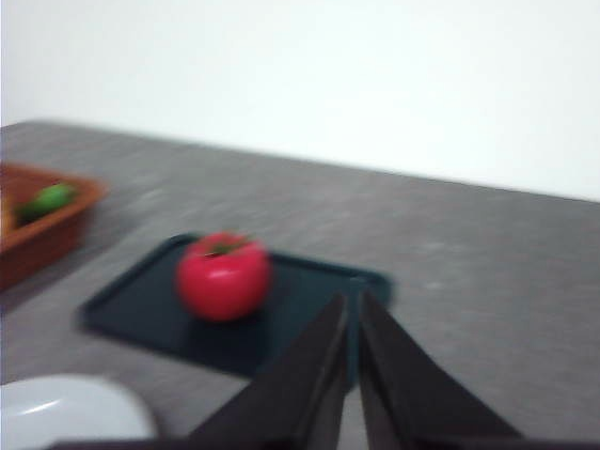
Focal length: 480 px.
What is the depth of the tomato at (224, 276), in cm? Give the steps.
True span ≈ 8.1 cm
Edges: (175, 276), (269, 276)
Span in pixels = 269 − 175 = 94 px
Depth = focal length × true span / span in pixels = 480 × 8.1 / 94 = 41.4 cm
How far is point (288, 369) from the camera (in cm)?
8.4
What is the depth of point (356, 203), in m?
0.665
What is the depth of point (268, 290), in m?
0.485
